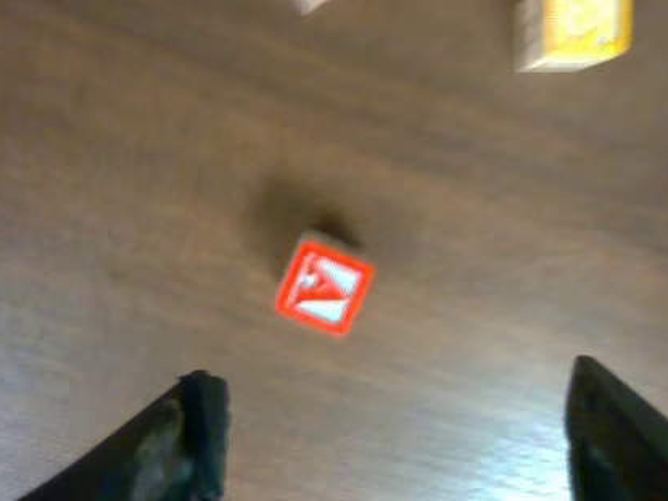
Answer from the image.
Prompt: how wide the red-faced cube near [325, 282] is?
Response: The red-faced cube near [325, 282]: about 1.2 in.

